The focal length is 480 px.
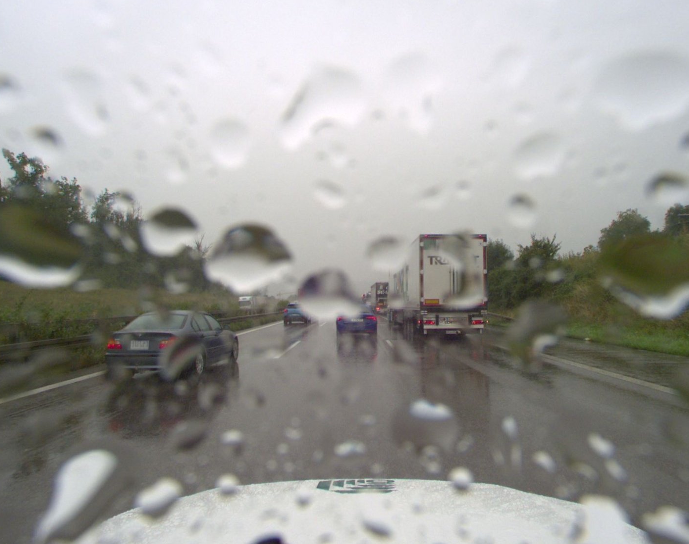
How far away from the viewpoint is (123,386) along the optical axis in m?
8.44

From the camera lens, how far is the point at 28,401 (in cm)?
768

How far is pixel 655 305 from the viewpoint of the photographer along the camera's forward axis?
20487mm

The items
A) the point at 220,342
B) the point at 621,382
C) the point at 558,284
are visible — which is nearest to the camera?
the point at 621,382

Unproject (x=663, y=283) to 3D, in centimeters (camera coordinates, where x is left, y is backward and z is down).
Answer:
(-1406, -2086, 55)

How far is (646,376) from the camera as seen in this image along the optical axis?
8.98 metres

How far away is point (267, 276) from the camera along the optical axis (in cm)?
7536

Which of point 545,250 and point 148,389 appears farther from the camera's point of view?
point 545,250

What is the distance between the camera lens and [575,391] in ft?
25.3

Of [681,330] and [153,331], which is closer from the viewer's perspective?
[153,331]

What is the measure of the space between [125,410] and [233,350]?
13.0ft

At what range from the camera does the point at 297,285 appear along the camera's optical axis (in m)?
76.0

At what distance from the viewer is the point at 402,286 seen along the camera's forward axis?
18278 mm

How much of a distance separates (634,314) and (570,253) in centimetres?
1762

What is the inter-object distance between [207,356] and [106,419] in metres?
2.08

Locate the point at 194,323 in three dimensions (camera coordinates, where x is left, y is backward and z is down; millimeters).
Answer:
(3115, -9880, 1083)

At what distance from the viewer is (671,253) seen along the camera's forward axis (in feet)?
81.7

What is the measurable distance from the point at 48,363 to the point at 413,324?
11.9m

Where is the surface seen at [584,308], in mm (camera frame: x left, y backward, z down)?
(-13258, -26127, 2059)

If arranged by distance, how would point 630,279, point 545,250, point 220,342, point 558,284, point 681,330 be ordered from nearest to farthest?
point 220,342
point 681,330
point 630,279
point 558,284
point 545,250

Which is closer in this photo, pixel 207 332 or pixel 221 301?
pixel 207 332

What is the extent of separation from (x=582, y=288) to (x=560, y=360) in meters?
18.7

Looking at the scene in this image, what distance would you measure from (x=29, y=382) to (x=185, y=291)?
408 centimetres
